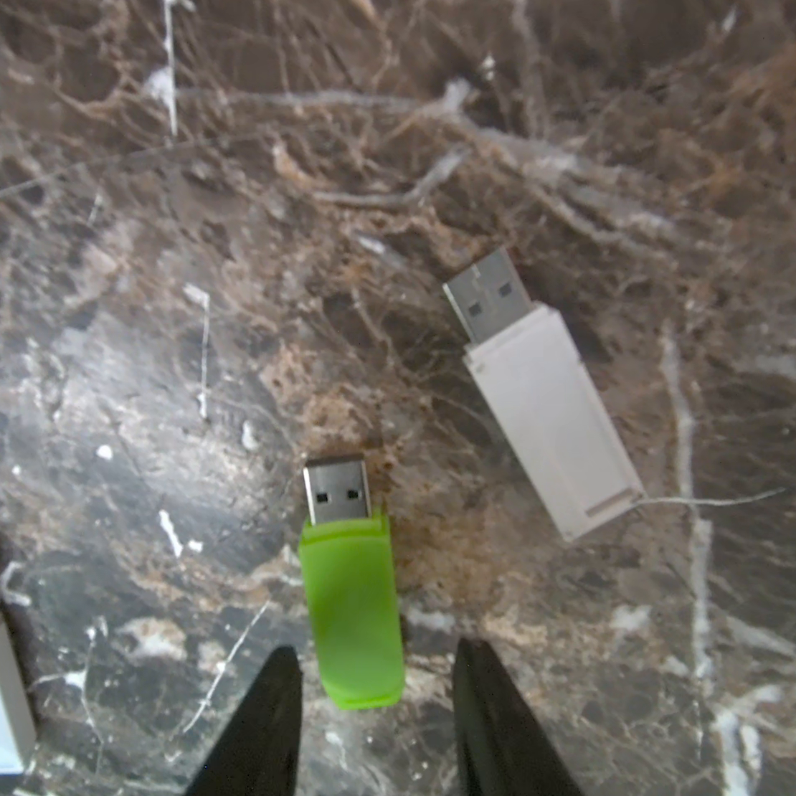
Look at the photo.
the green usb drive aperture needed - 18 millimetres
